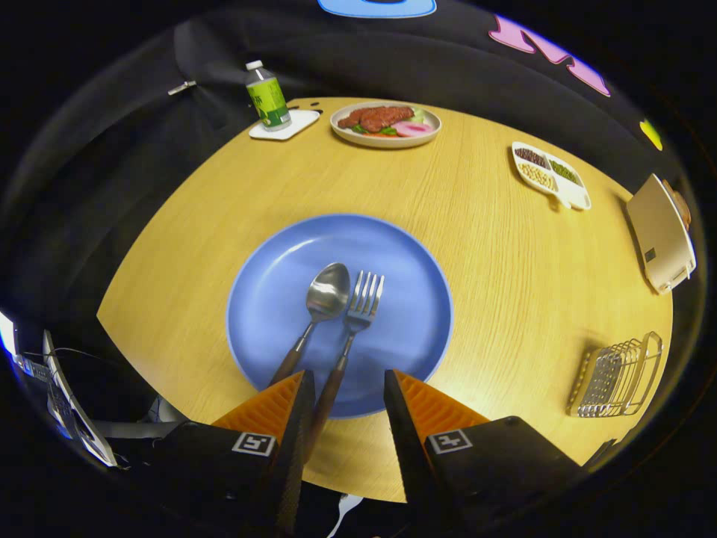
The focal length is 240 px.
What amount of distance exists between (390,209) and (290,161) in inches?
8.37

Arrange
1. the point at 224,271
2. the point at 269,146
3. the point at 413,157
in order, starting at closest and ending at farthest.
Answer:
the point at 224,271, the point at 413,157, the point at 269,146

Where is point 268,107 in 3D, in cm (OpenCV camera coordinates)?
(-17.6, -37.7, 36.5)

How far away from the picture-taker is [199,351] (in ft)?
0.744

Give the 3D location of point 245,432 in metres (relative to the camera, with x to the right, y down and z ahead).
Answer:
(-0.044, 0.074, 0.068)

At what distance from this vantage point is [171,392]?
201mm

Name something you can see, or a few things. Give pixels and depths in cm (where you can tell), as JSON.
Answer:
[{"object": "spoon", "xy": [323, 297], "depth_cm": 22.5}, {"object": "wire cutlery holder", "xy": [615, 376]}, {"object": "fork", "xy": [360, 302], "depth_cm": 22.0}, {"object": "divided snack tray", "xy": [551, 176]}, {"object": "beige appliance", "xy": [660, 232]}, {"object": "bottle", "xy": [267, 98]}]

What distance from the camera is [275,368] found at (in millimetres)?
202

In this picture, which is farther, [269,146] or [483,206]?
[269,146]

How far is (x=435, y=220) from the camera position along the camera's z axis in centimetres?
27.7

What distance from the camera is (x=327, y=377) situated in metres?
0.196

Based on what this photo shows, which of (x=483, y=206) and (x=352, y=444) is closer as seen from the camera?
(x=352, y=444)

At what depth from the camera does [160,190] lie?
611 millimetres

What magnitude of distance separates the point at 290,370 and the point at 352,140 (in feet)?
1.271

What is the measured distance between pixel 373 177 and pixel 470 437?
13.52 inches

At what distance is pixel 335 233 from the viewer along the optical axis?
10.30 inches

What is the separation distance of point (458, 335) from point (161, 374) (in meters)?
0.365

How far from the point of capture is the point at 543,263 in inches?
9.21
